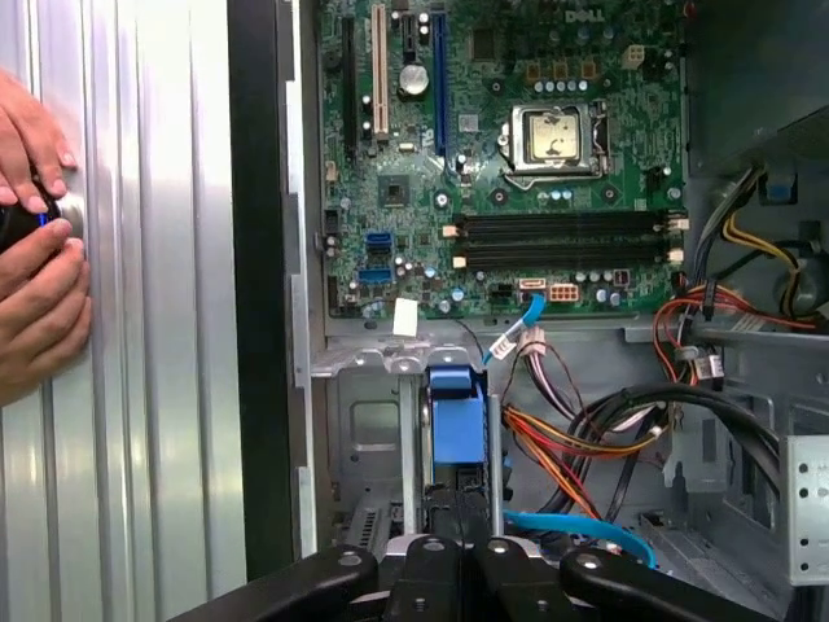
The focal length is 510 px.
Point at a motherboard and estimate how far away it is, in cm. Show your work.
Location: (501, 135)
Endpoints: (323, 159), (681, 159)
Size in pixels = 681 - 323 = 358 px
Physical size ~ 24.9 cm
Depth = focal length * physical size / size in pixels = 510 * 24.9 / 358 = 35.5 cm
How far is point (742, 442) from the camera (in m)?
0.260
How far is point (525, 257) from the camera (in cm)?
34.9
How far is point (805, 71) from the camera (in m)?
0.248
